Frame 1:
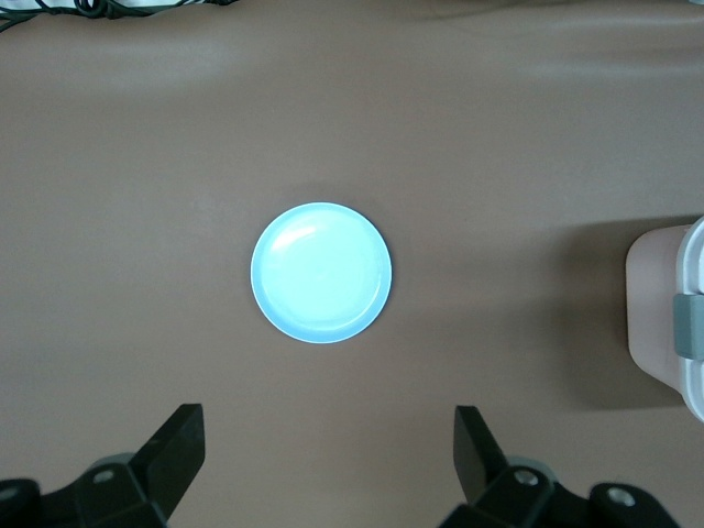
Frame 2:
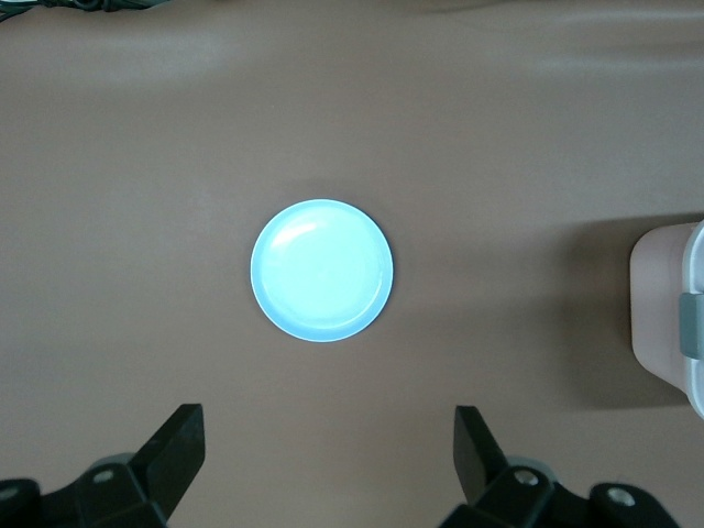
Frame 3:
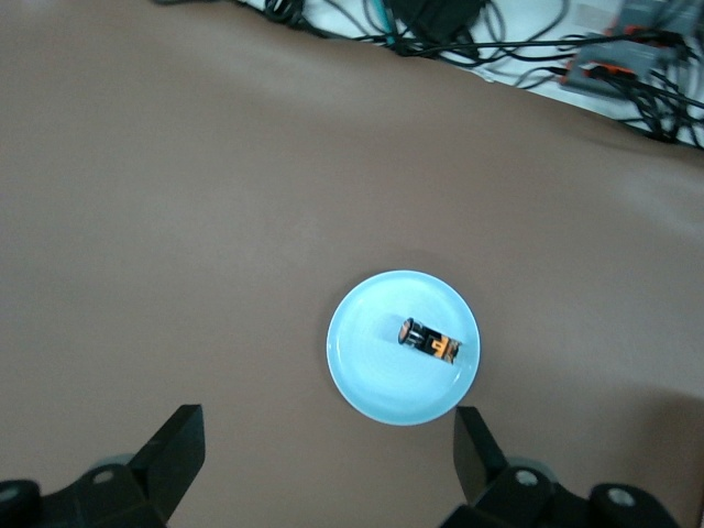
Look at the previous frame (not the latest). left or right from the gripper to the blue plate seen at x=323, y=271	left
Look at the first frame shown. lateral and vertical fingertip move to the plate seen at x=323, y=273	left by 3.4 cm, up by 2.0 cm
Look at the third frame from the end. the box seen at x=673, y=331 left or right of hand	right
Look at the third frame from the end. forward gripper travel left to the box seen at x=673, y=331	26.8 cm
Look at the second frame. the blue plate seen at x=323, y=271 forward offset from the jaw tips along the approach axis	40.4 cm
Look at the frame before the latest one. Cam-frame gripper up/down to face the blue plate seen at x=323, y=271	up
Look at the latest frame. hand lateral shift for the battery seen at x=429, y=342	right by 9.6 cm
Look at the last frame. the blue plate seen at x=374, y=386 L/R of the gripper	right
